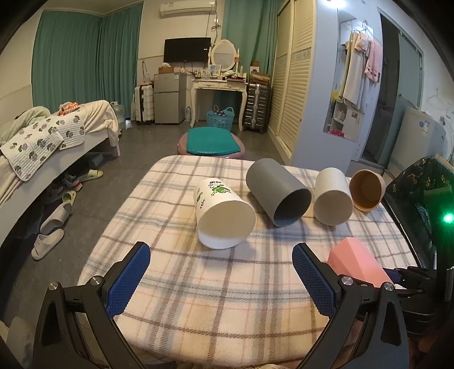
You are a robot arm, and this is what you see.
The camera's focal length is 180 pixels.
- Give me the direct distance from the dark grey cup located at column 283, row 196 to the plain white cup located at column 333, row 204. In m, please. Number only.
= 0.101
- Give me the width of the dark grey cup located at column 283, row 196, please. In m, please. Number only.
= 0.065
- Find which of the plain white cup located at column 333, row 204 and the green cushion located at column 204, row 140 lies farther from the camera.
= green cushion
